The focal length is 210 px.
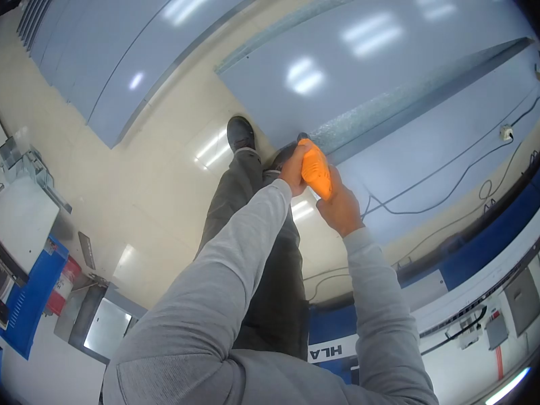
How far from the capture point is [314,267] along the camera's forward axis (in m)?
1.569

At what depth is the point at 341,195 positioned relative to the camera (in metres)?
0.432

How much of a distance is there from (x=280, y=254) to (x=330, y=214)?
198 millimetres

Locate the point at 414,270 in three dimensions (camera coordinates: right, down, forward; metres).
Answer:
(1.275, 0.602, 1.444)

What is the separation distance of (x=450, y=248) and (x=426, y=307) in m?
0.665

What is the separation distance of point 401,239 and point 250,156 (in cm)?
118.9

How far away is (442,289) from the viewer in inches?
41.41

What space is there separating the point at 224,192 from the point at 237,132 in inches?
11.37

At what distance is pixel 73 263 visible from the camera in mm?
1770

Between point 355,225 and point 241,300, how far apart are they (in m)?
0.276

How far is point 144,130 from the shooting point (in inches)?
32.18

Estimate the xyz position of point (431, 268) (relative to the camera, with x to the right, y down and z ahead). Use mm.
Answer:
(1467, 608, 1393)

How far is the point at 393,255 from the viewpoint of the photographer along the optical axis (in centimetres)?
132.3

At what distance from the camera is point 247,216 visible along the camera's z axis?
1.258 ft

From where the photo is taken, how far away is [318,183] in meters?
0.453

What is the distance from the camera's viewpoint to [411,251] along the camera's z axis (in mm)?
1315

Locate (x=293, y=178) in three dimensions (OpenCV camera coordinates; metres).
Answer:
(0.056, -0.058, 0.494)
